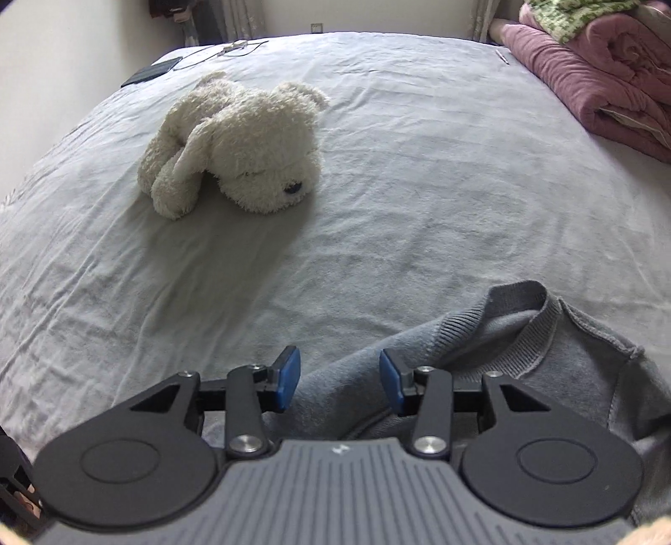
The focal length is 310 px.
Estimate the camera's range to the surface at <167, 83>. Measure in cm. 77.1cm.
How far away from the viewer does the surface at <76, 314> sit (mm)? Estimated at 258mm.
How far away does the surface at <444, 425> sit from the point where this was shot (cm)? That's 6.1cm.
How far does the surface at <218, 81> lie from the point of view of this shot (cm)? The depth is 35.7cm.
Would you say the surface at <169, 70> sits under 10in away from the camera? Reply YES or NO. NO.
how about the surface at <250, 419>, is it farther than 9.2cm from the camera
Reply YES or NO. NO.
